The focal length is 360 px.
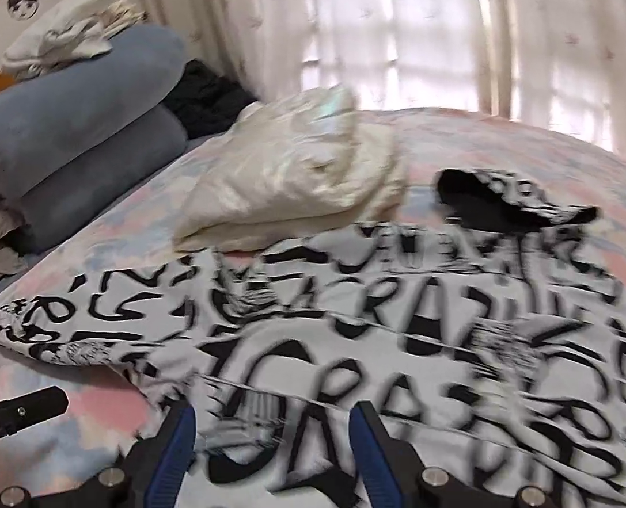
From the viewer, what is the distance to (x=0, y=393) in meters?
0.28

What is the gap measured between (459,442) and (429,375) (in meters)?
0.08

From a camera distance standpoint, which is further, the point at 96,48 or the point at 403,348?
the point at 96,48

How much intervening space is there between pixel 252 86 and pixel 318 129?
108.6 cm

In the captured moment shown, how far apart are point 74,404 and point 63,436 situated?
0.04m

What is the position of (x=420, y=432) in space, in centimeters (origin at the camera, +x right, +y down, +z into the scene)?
(8.3, 12.8, 22.9)

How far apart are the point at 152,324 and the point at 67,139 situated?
52.5 cm

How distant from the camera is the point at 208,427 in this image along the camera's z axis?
23.8 centimetres

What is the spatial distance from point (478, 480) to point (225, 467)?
0.612ft

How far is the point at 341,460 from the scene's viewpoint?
223 mm

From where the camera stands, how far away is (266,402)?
0.25 meters

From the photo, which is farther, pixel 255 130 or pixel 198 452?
pixel 255 130

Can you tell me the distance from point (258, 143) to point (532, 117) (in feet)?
3.91

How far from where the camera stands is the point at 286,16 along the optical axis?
3.904 ft

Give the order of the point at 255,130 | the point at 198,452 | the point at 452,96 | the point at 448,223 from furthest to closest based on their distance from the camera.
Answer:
the point at 452,96, the point at 255,130, the point at 448,223, the point at 198,452

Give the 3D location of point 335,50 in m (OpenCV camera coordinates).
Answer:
(0.112, -0.831, 1.264)

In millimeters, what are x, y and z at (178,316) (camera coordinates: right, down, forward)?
(-151, 67, 371)

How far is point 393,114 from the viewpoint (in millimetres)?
1149

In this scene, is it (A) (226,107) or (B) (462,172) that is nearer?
(B) (462,172)

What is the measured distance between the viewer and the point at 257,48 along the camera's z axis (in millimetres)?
1255

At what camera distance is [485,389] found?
26.6cm

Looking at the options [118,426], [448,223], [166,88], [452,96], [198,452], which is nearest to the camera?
[198,452]

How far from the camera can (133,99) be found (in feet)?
2.38
